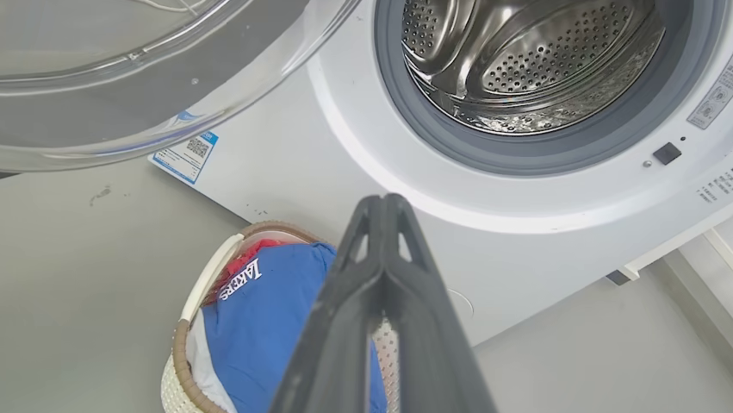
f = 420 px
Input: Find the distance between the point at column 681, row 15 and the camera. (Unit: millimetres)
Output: about 381 millimetres
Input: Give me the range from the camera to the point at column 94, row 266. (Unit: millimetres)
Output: about 539 millimetres
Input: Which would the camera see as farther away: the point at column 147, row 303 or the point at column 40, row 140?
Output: the point at column 147, row 303
